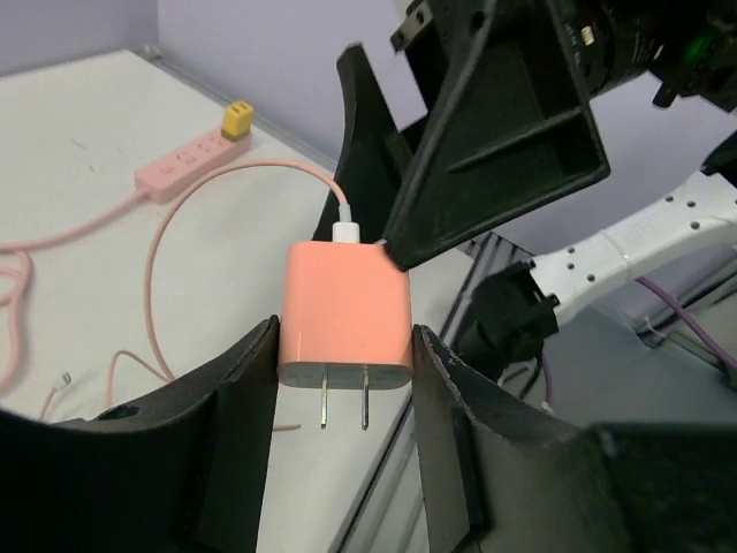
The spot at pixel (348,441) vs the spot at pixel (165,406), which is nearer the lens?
the spot at pixel (165,406)
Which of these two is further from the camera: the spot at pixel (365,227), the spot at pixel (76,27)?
the spot at pixel (76,27)
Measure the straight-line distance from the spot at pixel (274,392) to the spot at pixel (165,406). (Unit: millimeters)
53 millimetres
